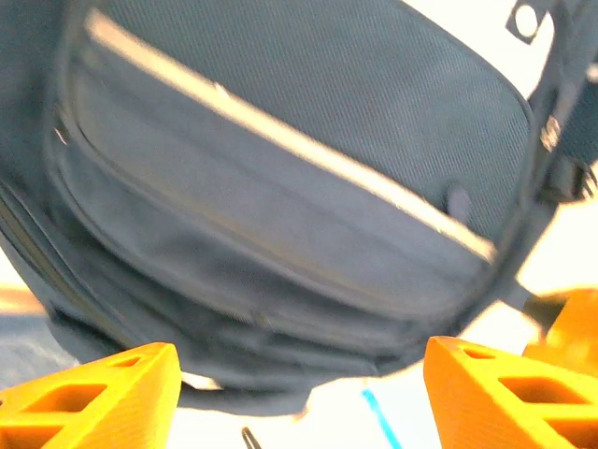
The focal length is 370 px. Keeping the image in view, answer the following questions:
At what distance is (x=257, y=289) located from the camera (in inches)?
7.58

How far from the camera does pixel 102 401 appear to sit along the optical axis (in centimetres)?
6.5

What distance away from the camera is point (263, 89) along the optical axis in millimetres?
178

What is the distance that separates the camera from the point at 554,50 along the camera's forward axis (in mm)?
245

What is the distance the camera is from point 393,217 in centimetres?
19.6

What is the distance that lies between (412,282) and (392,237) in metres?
0.03

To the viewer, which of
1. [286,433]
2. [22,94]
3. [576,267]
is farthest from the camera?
[576,267]

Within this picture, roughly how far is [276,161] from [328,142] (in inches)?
1.15

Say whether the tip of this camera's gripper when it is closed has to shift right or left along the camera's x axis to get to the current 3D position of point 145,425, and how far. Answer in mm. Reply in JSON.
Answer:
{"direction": "left", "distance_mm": 33}

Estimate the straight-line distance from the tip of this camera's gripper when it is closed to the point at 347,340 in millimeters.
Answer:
121

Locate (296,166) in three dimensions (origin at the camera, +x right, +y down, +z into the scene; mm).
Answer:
(1, -28, 183)

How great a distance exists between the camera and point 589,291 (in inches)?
8.55

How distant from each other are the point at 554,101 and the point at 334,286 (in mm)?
206

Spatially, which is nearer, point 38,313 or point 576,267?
point 38,313

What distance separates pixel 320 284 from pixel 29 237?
0.492ft

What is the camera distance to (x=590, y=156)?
261 mm

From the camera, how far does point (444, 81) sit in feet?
0.67

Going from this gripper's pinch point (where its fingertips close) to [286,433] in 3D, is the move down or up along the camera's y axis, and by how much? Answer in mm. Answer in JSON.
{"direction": "down", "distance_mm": 123}

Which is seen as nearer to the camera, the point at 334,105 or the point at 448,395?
the point at 448,395

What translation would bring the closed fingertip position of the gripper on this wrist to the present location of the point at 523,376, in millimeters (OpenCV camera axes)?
(44, -4, -23)

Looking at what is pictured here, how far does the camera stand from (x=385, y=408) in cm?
29.9

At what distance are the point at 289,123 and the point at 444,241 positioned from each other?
4.34 inches

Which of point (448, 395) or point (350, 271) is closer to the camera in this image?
point (448, 395)

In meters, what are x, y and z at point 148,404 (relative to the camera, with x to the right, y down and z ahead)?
(-0.032, 0.039, 0.078)

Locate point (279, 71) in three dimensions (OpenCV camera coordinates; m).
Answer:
(-0.008, -0.075, 0.180)

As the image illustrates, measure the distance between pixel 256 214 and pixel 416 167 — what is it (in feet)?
0.30

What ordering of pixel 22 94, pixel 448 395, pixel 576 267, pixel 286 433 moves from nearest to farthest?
pixel 448 395 < pixel 22 94 < pixel 286 433 < pixel 576 267
